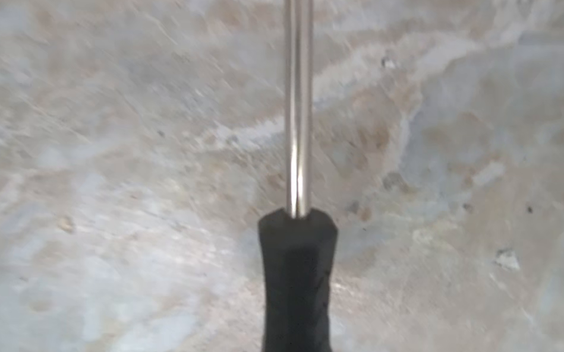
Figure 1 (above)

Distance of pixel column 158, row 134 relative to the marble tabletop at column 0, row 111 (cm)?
5.4 centimetres
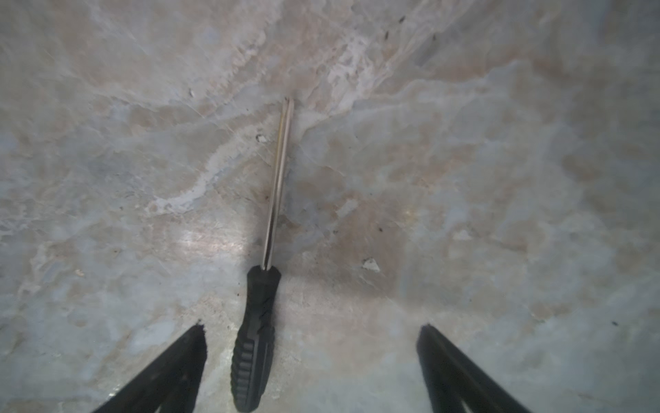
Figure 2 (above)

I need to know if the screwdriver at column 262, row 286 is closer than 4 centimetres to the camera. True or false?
false
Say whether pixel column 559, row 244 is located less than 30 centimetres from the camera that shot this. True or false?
true
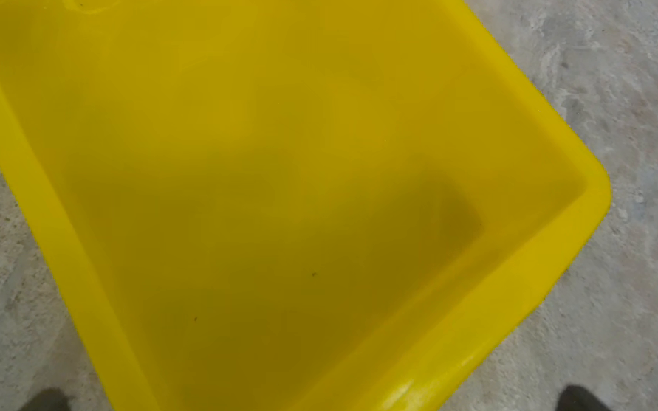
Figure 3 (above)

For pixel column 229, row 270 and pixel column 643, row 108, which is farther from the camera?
pixel column 643, row 108
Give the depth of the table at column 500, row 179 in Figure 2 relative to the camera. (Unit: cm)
10.0 centimetres
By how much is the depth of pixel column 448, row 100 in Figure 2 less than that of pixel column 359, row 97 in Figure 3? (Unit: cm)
16.5 centimetres
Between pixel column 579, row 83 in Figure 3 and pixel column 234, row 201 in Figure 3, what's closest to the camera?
pixel column 234, row 201 in Figure 3
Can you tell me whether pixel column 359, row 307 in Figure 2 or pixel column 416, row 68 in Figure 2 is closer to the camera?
pixel column 416, row 68 in Figure 2
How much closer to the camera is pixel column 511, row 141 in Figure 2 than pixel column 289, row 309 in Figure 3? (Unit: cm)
12.7 centimetres
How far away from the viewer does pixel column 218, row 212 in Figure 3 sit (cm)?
22.6 centimetres
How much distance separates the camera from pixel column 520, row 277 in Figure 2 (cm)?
11.0 centimetres
